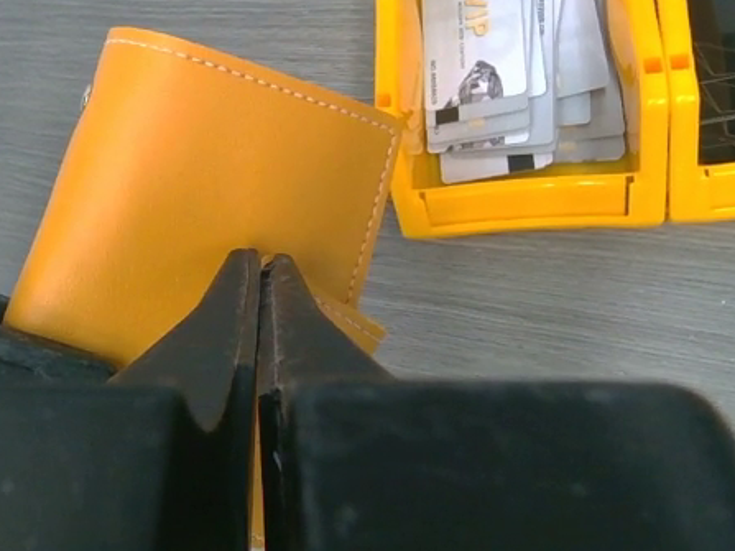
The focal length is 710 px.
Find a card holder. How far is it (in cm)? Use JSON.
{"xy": [226, 158], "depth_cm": 14.2}
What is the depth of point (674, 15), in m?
0.287
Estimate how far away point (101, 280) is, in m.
0.143
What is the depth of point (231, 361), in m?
0.087
